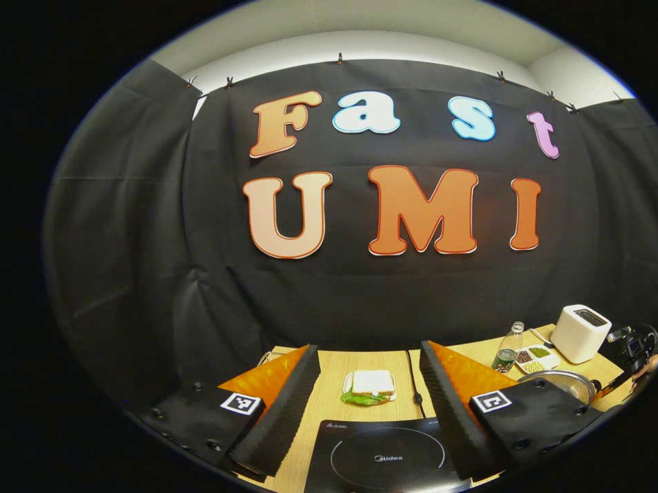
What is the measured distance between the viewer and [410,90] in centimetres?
52.5

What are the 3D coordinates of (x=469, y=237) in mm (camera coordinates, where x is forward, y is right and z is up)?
(549, 417, 30)

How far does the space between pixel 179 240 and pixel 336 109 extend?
0.696 meters

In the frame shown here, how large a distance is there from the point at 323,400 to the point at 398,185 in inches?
26.16

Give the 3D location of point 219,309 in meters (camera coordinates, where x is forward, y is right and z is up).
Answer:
(0.669, -0.395, -0.245)

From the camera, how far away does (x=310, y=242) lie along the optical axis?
24.98 inches

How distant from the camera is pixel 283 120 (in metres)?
0.604

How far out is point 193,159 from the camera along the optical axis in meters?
0.616

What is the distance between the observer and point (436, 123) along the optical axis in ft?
1.710

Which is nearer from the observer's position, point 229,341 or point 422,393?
point 422,393

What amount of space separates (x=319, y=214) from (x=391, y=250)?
0.774 ft

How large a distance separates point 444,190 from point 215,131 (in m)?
0.847

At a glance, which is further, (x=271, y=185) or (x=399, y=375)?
(x=271, y=185)

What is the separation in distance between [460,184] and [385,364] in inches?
25.20

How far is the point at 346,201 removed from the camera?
1.965ft

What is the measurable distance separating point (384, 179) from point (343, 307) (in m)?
0.454

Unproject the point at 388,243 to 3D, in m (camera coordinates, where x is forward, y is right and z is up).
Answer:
(0.594, 0.166, 0.010)

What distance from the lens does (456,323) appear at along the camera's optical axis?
0.596 m

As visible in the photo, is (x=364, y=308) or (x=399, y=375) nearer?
(x=399, y=375)

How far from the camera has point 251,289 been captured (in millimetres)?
704

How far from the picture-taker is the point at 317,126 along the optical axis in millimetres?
588
